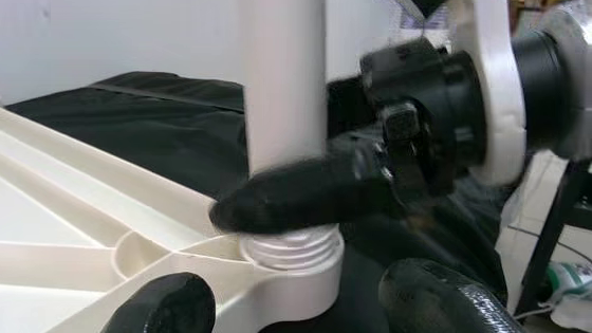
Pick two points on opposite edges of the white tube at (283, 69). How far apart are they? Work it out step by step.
Physical span ~ 3.1 cm
Opposite edges: (245, 70), (324, 69)
Span in pixels = sqrt((324 - 245)**2 + (70 - 69)**2) = 79 px
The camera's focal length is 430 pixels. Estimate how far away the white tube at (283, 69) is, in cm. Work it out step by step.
Depth = focal length * physical span / span in pixels = 430 * 3.1 / 79 = 16.9 cm
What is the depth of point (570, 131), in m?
0.156
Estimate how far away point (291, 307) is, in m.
0.209
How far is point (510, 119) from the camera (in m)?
0.148
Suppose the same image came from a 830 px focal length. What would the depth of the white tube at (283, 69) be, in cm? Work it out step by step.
Depth = focal length * physical span / span in pixels = 830 * 3.1 / 79 = 32.6 cm
